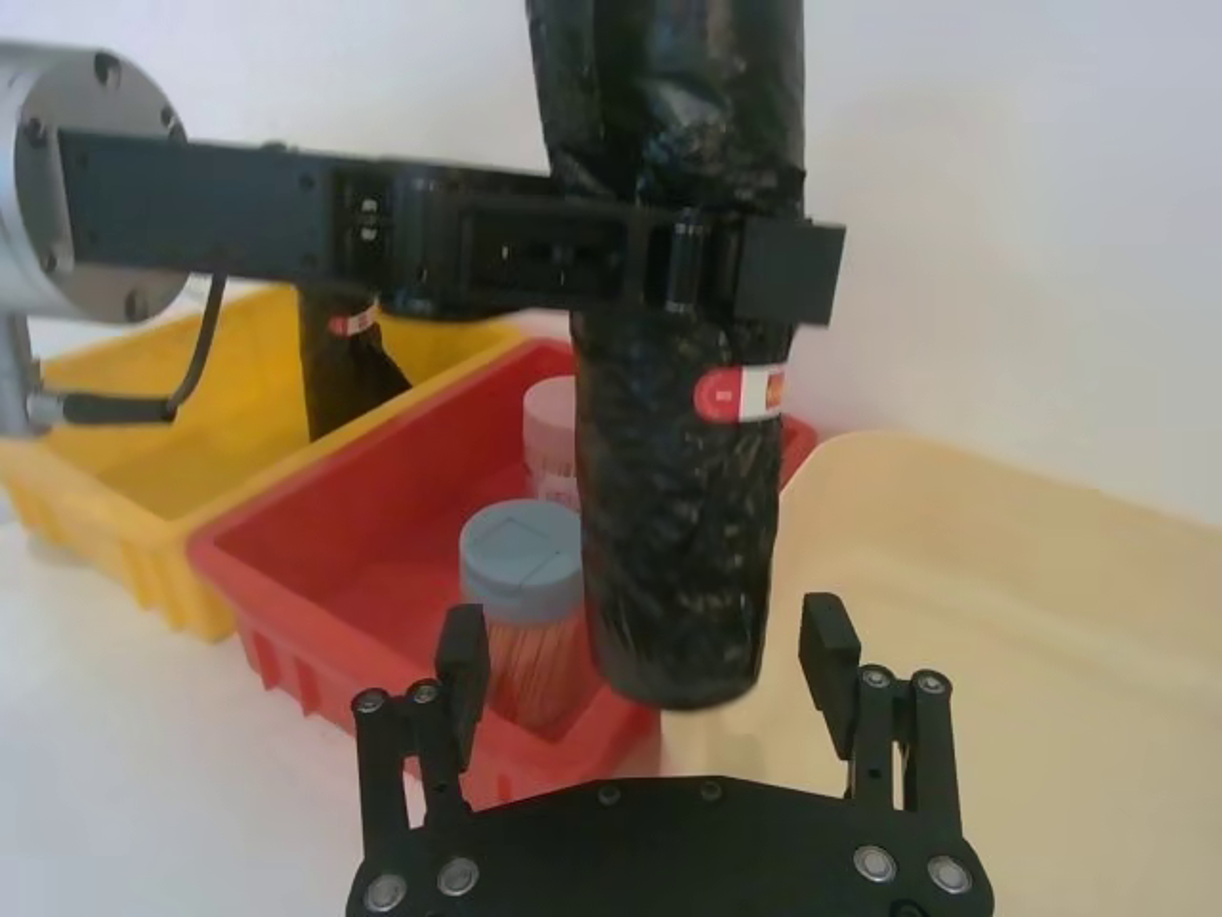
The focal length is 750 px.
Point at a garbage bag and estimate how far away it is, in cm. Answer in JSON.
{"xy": [350, 373], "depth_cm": 41.5}
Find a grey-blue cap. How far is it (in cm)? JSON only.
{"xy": [520, 545], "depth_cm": 27.4}
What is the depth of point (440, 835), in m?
0.106
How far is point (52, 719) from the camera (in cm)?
29.7
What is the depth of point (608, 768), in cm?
22.7
